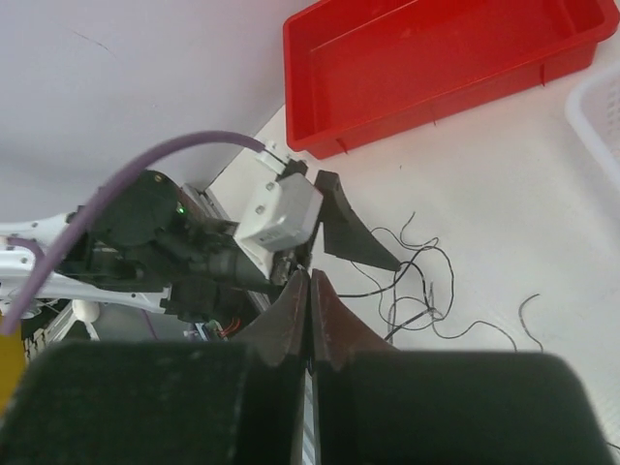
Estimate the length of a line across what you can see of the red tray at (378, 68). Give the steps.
Actual span ≈ 40.1 cm
Opposite edges: (286, 78), (554, 78)
Span in pixels = 554 - 286 = 268 px
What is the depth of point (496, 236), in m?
0.481
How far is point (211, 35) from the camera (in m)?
0.649
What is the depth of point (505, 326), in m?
0.445
